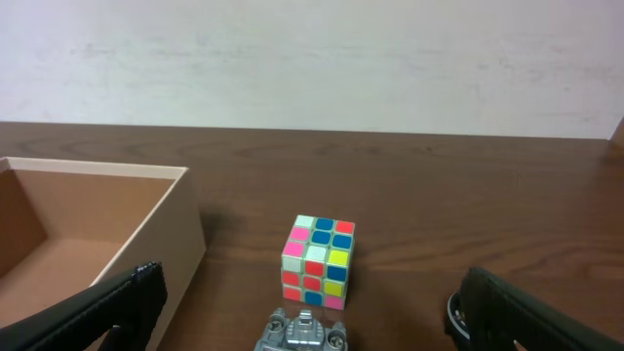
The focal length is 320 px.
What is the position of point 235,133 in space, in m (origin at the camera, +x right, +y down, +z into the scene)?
(-0.140, -0.078, 0.600)

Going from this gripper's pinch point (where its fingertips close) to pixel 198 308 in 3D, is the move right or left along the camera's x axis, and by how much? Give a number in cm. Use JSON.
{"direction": "left", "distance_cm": 9.8}

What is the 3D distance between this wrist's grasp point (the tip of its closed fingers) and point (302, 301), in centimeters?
20.7

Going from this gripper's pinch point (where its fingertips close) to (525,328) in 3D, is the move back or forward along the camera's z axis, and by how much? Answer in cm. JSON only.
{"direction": "back", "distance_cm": 2.3}

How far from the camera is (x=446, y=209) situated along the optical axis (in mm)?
408

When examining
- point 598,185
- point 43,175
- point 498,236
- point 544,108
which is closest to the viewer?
point 43,175

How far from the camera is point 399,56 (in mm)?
539

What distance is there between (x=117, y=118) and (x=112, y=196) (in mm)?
385

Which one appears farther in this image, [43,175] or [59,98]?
[59,98]

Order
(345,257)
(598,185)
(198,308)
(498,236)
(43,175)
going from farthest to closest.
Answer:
(598,185) > (498,236) > (43,175) > (198,308) > (345,257)

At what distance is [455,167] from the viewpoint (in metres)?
0.50

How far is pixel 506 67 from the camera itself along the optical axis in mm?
540

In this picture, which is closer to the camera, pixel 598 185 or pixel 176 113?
pixel 598 185

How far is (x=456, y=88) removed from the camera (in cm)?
56.2

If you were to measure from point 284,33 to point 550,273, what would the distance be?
19.25 inches

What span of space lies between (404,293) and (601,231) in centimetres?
27.3

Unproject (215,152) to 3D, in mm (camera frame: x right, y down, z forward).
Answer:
(-157, -36, 533)

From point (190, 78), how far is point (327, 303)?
0.47m

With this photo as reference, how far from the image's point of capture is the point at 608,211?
40.8 centimetres

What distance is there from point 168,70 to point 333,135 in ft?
1.06

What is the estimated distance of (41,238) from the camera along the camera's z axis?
336 millimetres

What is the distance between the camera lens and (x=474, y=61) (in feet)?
1.76

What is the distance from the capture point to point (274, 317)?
21.1cm

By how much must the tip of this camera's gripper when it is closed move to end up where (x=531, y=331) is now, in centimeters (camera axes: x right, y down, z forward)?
(5.0, 0.0, -2.5)

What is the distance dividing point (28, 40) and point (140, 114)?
0.699 ft

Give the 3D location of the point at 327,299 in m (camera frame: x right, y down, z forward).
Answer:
(0.016, 0.110, 0.276)

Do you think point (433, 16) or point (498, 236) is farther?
point (433, 16)
